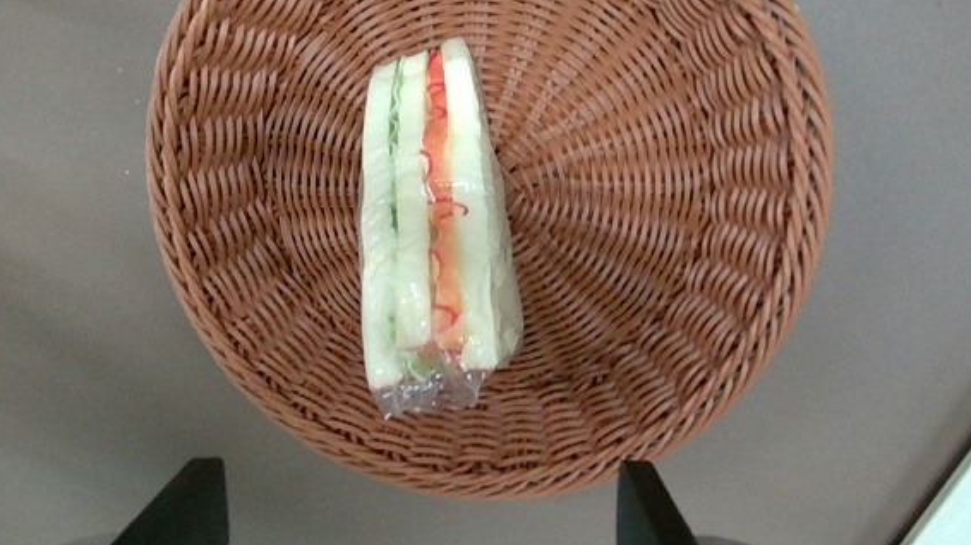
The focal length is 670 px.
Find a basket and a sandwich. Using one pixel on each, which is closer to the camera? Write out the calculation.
Basket: at (678, 179), depth ≈ 31.1 cm
Sandwich: at (436, 232), depth ≈ 24.4 cm
Comparison: 24.4 < 31.1
Closer to the camera: sandwich
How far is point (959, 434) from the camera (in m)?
0.348
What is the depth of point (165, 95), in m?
0.287
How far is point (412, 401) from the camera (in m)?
0.228
